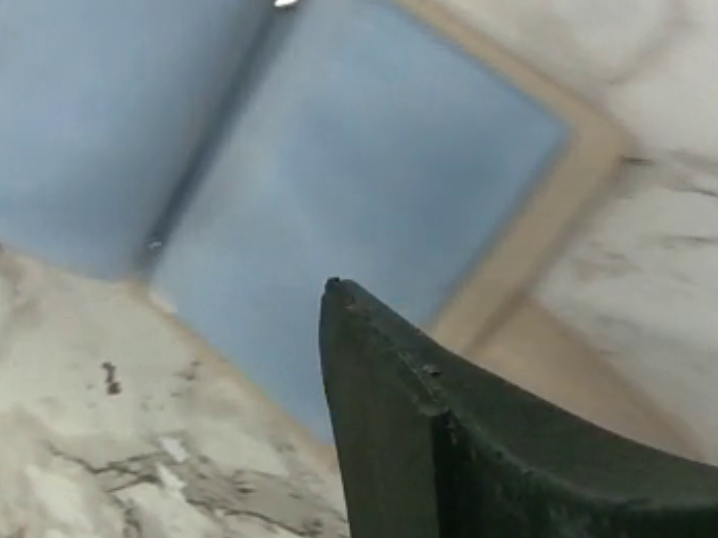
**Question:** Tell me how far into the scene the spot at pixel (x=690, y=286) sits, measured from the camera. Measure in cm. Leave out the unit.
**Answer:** 19.4

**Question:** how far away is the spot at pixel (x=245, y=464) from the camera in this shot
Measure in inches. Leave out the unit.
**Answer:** 9.5

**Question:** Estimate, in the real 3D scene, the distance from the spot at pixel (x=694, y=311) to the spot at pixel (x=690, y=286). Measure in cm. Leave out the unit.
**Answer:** 0.5

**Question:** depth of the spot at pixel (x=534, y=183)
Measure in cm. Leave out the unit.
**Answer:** 19.9

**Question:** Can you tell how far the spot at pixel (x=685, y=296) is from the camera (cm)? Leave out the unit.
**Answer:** 19.5

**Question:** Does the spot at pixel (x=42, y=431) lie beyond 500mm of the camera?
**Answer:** No

